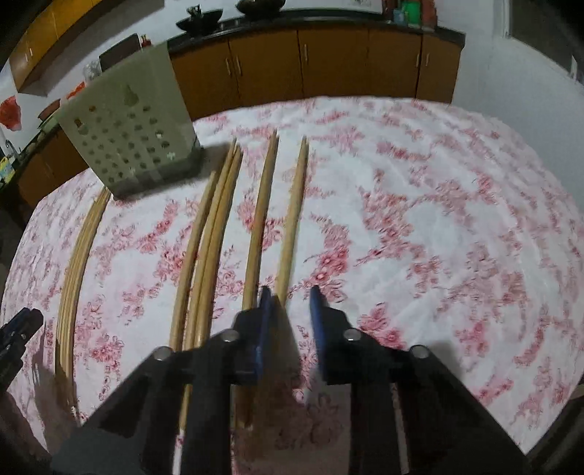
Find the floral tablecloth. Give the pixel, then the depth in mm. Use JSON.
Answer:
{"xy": [438, 219], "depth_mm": 154}

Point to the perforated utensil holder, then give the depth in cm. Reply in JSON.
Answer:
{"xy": [128, 139], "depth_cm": 16.0}

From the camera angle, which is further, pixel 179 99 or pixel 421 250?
pixel 179 99

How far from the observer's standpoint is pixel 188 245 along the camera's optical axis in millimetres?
159

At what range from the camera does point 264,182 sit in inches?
7.48

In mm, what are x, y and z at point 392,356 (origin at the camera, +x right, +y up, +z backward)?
(37, -43, -68)

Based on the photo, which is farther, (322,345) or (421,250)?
(421,250)

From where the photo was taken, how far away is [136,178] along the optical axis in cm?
20.1

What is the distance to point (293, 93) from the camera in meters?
1.16

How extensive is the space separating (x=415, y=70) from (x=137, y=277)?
5.570 feet

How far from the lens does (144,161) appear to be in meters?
0.19

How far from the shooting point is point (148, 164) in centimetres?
19.1

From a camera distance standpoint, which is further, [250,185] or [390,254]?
[250,185]

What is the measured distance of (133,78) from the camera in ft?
0.37

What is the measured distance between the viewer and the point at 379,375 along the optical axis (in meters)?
0.06

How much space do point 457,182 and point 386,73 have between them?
4.510 feet

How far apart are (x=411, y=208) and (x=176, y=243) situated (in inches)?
7.67

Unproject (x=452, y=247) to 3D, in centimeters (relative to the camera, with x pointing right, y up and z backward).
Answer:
(12.3, -0.7, -13.8)

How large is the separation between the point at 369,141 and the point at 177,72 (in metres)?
1.31
